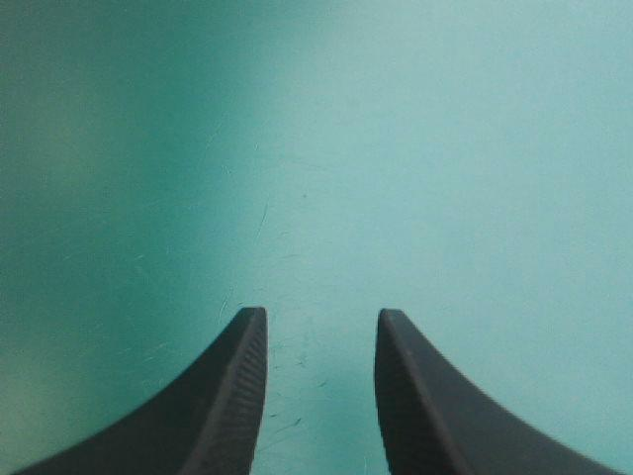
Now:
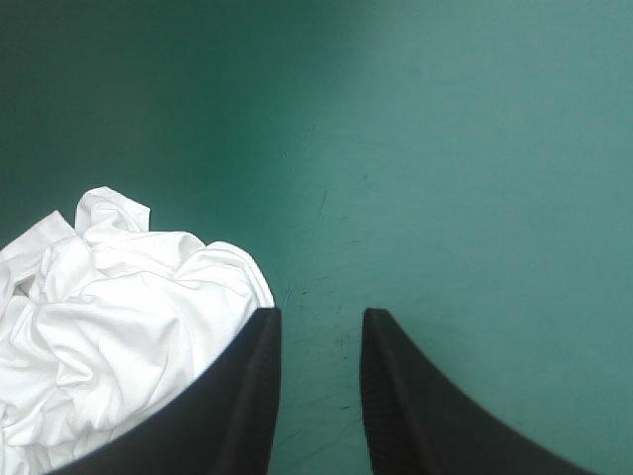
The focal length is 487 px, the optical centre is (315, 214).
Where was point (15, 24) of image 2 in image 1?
out of view
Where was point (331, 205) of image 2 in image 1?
[272, 221]
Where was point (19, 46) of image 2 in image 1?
out of view
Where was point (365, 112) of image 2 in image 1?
[308, 136]
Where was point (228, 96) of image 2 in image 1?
[178, 112]
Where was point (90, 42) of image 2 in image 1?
[41, 50]
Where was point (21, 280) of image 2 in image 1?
out of view
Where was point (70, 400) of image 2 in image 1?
out of view
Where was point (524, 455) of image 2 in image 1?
on the gripper
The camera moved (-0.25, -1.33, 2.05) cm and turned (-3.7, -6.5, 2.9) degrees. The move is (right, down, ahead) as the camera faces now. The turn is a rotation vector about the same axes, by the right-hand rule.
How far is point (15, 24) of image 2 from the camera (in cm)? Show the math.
Match in image 1: out of view, so can't triangulate
Depth ~ 51.0 cm
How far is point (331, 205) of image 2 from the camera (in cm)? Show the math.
Match in image 1: (272, 221)
Lens distortion: small
Without the rotation = (272, 221) rotated by (3.7, 6.5, -2.9) degrees = (327, 190)
Shift in y = 190 - 205 = -15 px
Pixels from centre = 190 - 214 = -24 px
Depth = (focal length * move down - pixels from centre * move ahead) / shift = (487 * (-1.33) - (-24) * 2.05) / (-15) = (-647.71 - (-49.2)) / (-15) = -598.51 / (-15) = 39.9 cm
